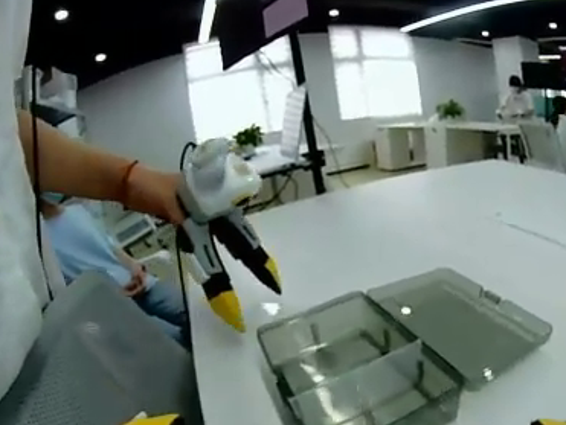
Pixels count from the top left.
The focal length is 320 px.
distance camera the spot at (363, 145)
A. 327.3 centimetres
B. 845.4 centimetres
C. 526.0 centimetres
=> C. 526.0 centimetres
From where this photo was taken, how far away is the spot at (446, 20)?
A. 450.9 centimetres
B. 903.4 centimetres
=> A. 450.9 centimetres
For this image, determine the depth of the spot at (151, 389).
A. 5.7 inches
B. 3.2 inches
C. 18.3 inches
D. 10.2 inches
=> D. 10.2 inches
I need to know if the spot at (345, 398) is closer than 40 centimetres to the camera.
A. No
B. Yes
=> B. Yes
